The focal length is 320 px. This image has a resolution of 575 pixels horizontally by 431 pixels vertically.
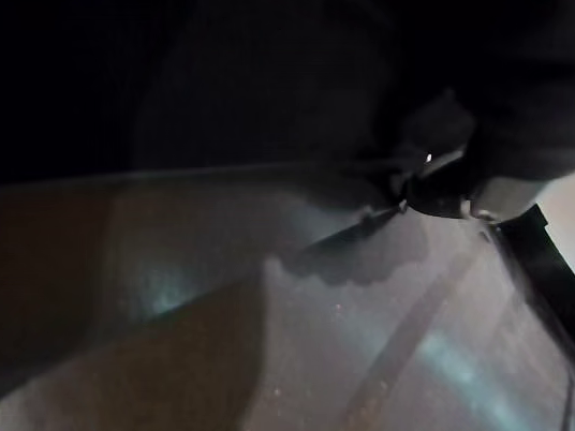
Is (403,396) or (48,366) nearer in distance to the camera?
(48,366)

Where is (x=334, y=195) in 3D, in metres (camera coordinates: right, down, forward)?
(0.012, -0.005, 0.082)

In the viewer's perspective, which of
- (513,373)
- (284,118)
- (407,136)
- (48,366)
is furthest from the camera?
(513,373)

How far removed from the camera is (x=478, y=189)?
3.13 inches

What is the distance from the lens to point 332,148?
3.25 inches

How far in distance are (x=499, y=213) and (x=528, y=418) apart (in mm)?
87

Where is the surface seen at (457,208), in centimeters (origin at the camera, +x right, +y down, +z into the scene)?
(4.6, -0.2, 8.8)

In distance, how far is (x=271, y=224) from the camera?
0.066 metres

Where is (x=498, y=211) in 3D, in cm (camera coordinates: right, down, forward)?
(5.4, -0.1, 8.2)

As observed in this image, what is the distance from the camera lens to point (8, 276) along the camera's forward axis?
0.042 meters

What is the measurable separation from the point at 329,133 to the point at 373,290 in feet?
0.137

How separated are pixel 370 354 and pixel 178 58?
70 mm

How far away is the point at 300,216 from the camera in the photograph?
0.237 feet

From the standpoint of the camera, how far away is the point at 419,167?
0.100m

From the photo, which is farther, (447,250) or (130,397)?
(447,250)

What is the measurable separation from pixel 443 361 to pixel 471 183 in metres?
0.055

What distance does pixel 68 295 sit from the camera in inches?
1.77

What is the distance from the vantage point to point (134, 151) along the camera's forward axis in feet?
0.161

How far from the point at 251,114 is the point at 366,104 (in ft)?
0.110

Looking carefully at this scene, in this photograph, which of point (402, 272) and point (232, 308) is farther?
point (402, 272)

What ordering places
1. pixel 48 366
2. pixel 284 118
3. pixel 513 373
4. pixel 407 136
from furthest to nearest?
pixel 513 373 > pixel 407 136 > pixel 284 118 > pixel 48 366

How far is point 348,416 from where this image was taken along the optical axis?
0.066 meters

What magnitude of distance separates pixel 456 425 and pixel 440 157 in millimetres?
81
